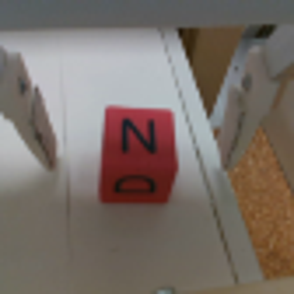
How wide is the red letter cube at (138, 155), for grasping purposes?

3.3 cm.

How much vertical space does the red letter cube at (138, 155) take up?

3.5 cm.

